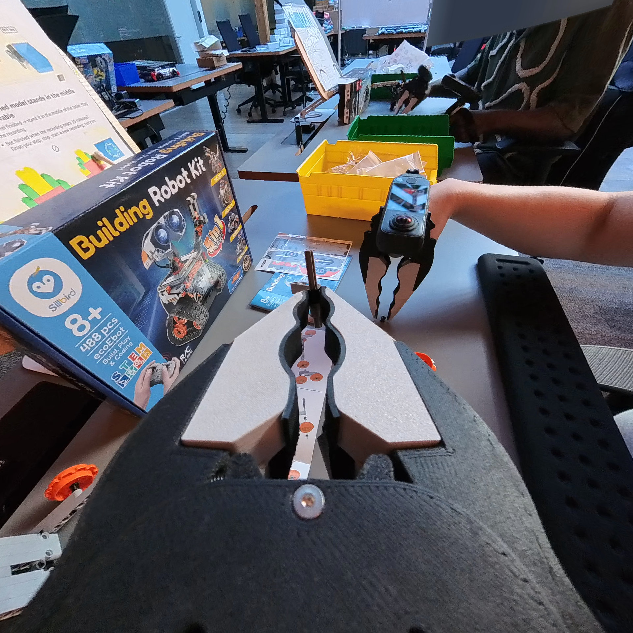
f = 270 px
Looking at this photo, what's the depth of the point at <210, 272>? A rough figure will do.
40 cm

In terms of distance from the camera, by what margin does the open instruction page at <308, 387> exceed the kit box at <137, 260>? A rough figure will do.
7 cm

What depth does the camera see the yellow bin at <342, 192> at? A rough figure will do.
57 cm

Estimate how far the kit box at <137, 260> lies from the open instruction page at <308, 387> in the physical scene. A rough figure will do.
24 cm

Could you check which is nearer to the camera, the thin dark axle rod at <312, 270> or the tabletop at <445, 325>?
the thin dark axle rod

